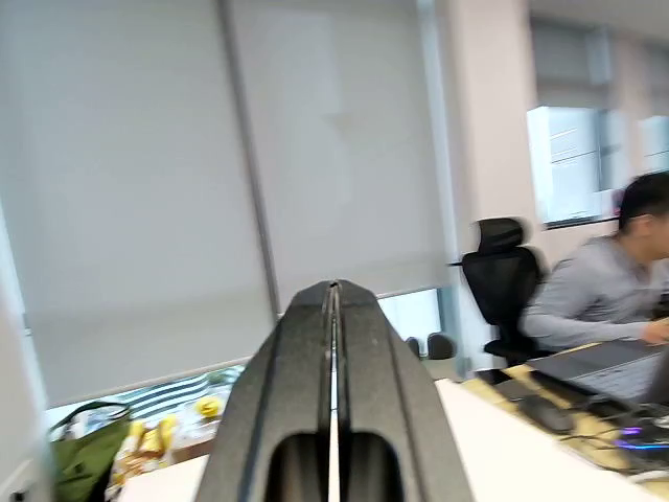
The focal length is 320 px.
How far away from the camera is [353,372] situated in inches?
2.43

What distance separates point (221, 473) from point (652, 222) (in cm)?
133.5

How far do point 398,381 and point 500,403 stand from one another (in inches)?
29.13

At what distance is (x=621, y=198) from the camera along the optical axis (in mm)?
1029

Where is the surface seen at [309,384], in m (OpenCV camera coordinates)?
(-0.005, 0.022, 0.061)

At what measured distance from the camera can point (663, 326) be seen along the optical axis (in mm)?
832

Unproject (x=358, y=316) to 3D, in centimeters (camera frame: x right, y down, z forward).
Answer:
(0.5, 1.1, 7.4)

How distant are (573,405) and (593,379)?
9.0 cm

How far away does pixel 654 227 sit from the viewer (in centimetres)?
94.4

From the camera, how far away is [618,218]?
1.041 meters

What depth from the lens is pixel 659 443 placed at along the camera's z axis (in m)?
0.459

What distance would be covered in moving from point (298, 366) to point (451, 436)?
0.030 meters

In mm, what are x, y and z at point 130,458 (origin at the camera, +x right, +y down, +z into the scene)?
(-550, 512, 849)

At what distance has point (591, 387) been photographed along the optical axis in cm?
62.7

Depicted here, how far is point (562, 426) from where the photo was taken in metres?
0.556

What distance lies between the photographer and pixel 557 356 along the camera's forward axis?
776 millimetres

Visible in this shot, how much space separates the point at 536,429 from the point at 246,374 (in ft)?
2.291

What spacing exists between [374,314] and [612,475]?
0.609 meters
